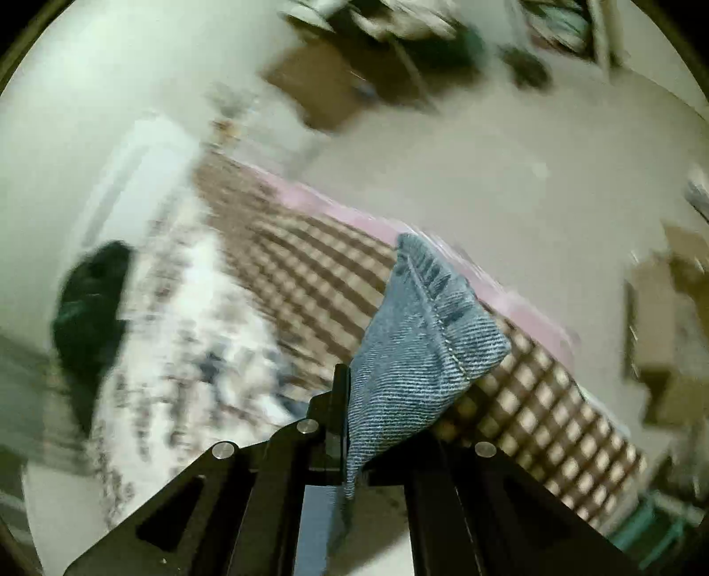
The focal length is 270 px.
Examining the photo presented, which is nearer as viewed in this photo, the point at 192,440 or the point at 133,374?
the point at 192,440

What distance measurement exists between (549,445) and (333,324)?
394 mm

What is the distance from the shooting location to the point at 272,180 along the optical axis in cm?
83.2

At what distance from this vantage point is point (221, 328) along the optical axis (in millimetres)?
631

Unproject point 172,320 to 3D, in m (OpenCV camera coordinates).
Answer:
(-0.619, 0.067, 0.813)

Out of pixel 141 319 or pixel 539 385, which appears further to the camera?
pixel 141 319

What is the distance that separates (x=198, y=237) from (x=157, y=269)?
0.456 metres

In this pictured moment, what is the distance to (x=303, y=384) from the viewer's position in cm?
45.3

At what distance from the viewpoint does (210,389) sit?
57.0 cm

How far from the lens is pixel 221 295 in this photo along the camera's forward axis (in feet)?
2.246

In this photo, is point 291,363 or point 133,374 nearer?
point 291,363

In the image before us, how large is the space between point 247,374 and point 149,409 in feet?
1.920

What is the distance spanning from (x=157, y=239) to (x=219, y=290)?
3.898 ft

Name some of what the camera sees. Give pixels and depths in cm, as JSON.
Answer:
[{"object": "brown checked blanket", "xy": [310, 274], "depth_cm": 54.5}]

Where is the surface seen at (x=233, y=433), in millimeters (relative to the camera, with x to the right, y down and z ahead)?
(-241, 278, 486)

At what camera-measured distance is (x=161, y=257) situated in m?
1.188

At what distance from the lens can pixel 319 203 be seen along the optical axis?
66.3cm

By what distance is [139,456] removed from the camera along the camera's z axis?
685 millimetres
